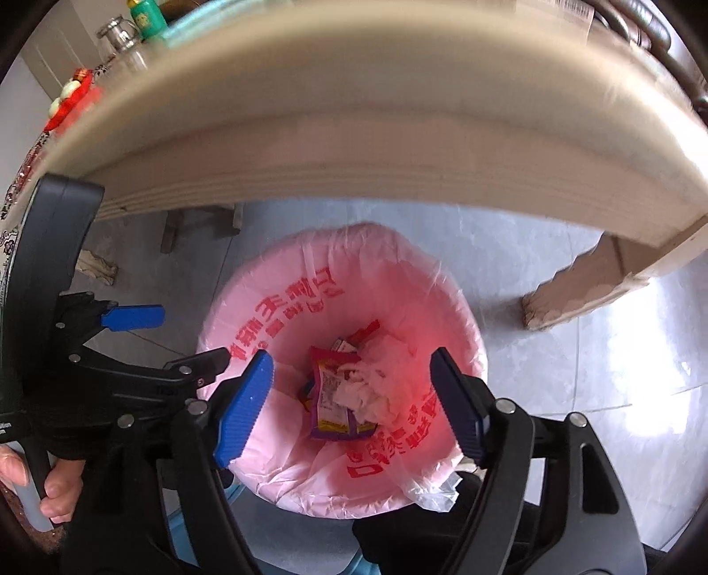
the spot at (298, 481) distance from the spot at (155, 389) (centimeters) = 18.3
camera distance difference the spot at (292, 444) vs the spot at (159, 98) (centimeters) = 19.8
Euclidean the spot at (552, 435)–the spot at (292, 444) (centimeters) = 28.5
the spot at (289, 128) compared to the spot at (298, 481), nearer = spot at (289, 128)
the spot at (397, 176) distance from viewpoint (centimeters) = 13.9
